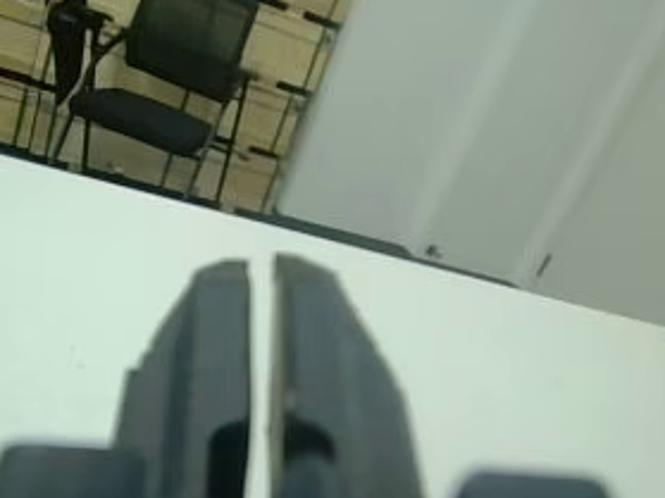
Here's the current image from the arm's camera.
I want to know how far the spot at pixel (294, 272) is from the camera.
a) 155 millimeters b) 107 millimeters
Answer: b) 107 millimeters
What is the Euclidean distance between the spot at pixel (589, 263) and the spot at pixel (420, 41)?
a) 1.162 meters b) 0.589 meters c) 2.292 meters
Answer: a) 1.162 meters
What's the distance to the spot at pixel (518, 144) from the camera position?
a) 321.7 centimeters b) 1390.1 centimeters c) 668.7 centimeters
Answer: a) 321.7 centimeters
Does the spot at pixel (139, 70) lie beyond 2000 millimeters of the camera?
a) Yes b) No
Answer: a) Yes
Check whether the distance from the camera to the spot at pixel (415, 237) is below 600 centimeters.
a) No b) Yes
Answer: b) Yes
